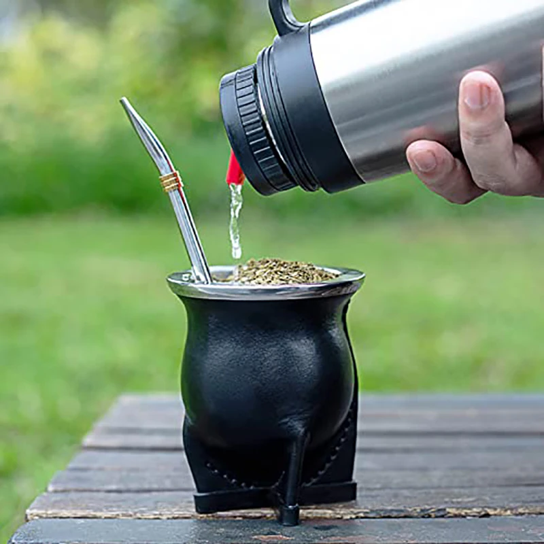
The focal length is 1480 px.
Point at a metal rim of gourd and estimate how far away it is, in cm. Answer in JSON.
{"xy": [264, 292], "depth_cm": 66.9}
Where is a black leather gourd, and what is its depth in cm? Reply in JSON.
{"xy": [268, 394], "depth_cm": 68.1}
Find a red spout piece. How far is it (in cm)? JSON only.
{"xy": [234, 172], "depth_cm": 72.8}
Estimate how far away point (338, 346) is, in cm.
70.4
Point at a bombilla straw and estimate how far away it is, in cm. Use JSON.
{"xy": [173, 193], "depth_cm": 70.5}
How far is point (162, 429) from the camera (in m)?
0.908
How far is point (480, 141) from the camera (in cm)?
68.9
